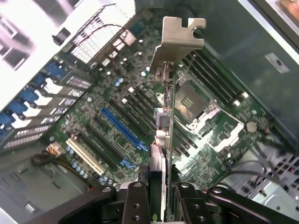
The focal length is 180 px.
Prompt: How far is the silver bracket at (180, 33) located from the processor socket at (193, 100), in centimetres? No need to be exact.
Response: Looks like 24 cm.

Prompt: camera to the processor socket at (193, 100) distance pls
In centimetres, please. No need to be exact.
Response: Estimated at 33 cm.

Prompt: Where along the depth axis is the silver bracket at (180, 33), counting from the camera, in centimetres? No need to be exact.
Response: Somewhere near 10 cm.

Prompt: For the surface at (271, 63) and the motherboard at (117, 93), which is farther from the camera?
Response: The motherboard at (117, 93) is deeper.

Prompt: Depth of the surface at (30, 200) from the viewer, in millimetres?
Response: 225 mm.

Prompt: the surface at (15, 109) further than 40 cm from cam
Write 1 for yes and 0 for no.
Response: 0

